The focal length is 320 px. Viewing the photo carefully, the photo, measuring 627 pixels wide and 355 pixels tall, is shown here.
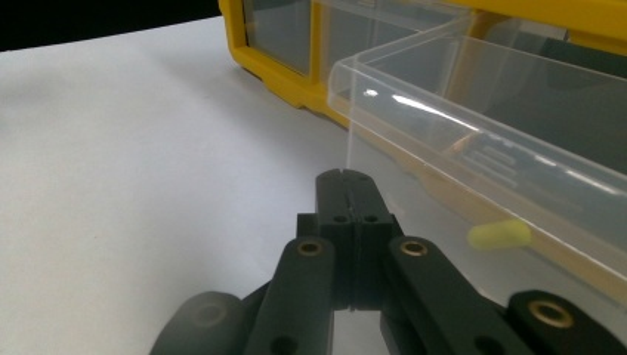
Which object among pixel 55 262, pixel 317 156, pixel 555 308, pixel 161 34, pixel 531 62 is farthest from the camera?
pixel 161 34

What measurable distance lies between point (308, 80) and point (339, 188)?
199 millimetres

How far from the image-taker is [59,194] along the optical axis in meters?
0.20

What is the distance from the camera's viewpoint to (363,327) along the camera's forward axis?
0.14m

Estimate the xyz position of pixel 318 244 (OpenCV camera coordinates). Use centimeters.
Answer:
(0.1, 1.5, 7.3)

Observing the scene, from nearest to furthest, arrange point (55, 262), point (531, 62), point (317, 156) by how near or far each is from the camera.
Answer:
point (531, 62), point (55, 262), point (317, 156)

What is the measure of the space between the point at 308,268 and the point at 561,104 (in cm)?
14.2

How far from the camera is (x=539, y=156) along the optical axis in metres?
0.07

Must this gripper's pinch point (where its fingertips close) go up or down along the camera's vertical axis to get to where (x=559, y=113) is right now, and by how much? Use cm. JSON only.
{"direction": "up", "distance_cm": 3.5}

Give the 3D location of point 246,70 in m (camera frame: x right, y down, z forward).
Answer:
(-0.073, -0.117, 0.351)

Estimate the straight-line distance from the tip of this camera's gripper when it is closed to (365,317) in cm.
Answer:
6.3

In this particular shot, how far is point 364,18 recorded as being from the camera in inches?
8.22

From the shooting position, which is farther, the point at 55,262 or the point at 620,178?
the point at 55,262

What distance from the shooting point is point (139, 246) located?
0.17 meters

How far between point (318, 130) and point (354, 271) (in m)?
0.19

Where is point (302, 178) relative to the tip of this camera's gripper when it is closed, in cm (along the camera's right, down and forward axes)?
(-1.6, -0.6, 10.4)

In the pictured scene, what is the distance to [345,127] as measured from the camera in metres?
0.26

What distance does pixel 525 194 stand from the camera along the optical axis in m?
0.07

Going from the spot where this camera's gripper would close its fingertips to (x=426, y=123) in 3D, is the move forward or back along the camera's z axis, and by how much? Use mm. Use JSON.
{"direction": "back", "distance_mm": 28}

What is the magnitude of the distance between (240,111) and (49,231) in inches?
6.29

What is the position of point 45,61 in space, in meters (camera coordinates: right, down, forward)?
(-0.309, -0.133, 0.368)

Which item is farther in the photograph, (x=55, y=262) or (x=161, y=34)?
(x=161, y=34)

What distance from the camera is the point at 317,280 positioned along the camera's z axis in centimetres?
6.1

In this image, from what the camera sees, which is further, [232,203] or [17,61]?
[17,61]

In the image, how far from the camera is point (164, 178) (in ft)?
0.70

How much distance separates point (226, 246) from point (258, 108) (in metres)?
0.15

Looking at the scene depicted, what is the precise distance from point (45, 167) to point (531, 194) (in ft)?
0.92
